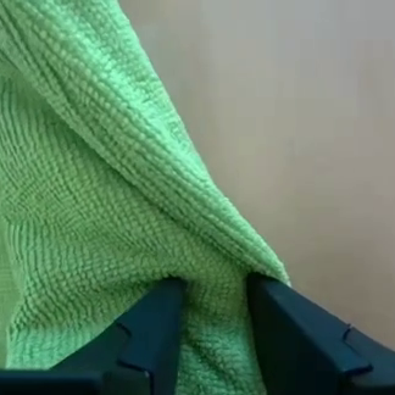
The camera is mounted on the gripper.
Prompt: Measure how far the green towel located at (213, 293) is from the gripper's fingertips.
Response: 1.0 cm

